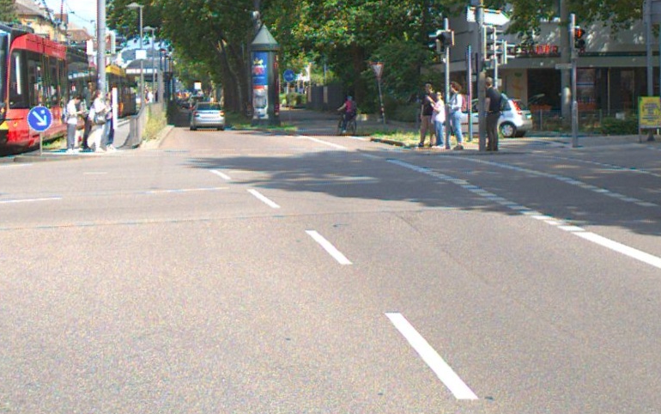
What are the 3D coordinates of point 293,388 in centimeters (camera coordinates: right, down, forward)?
(-21, 96, 782)

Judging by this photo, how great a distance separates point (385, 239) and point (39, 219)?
494 cm

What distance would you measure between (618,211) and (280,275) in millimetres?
8071

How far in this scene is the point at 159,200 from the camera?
67.4 feet

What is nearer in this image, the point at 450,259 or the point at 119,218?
the point at 450,259

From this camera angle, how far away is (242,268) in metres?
13.2

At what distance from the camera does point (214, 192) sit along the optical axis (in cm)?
2209

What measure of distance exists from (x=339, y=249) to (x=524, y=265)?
84.9 inches

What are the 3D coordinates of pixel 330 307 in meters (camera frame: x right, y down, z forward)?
(0.00, 0.74, 10.90)

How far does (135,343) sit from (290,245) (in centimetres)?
584

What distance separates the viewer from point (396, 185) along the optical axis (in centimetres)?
2338

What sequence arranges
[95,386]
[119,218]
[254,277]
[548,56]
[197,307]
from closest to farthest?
[95,386] < [197,307] < [254,277] < [119,218] < [548,56]

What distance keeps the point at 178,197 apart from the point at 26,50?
1769cm

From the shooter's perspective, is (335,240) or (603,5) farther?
(603,5)

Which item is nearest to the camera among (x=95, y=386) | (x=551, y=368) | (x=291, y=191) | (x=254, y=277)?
(x=95, y=386)

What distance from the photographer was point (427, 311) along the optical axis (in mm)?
10659

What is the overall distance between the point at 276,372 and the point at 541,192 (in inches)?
579

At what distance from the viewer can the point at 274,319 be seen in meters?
10.4

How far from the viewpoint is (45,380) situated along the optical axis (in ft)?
25.8

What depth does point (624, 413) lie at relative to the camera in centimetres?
725

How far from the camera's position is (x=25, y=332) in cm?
950

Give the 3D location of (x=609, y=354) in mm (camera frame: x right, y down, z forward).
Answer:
(1772, 885, 8976)

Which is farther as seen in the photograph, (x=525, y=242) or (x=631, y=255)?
(x=525, y=242)
